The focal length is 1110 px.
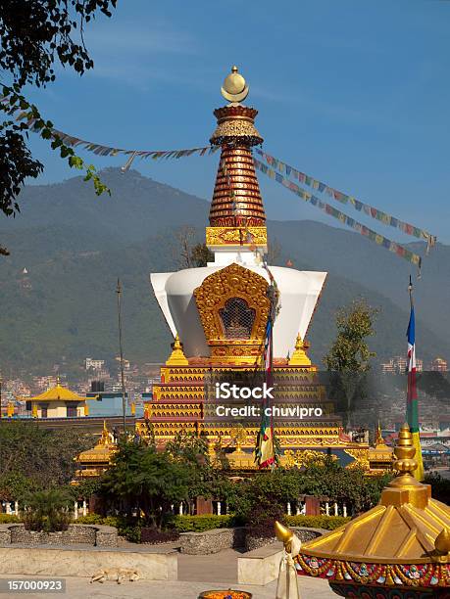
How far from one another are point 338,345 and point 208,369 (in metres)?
15.5

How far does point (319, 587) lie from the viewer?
17344mm

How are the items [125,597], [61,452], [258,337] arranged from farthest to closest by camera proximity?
1. [61,452]
2. [258,337]
3. [125,597]

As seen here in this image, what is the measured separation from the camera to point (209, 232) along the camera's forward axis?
1391 inches

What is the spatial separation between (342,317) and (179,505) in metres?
25.8

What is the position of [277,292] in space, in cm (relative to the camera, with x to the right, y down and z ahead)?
(163, -23, 3394)

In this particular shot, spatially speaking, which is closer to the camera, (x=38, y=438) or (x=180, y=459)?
(x=180, y=459)

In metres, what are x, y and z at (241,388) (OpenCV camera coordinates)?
(0.47, 2.50, 31.19)

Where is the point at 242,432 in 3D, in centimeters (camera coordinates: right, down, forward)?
(47, 354, 2948)

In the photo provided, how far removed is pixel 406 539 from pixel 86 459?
62.2 ft

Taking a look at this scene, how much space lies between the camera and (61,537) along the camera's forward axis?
21.6m

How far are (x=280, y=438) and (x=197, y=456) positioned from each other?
502cm

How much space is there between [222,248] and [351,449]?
9201 mm

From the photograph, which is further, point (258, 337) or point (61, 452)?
point (61, 452)

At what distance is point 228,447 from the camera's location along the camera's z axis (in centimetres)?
2916

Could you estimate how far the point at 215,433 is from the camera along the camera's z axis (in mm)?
30234

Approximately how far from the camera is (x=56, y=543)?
2144cm

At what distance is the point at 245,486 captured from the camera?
23.0 m

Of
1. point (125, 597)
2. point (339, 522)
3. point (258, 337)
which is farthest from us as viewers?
point (258, 337)

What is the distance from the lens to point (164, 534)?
2141 centimetres

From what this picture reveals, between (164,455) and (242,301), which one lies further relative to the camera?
(242,301)

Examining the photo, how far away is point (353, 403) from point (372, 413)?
1.18 m

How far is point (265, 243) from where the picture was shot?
35219mm
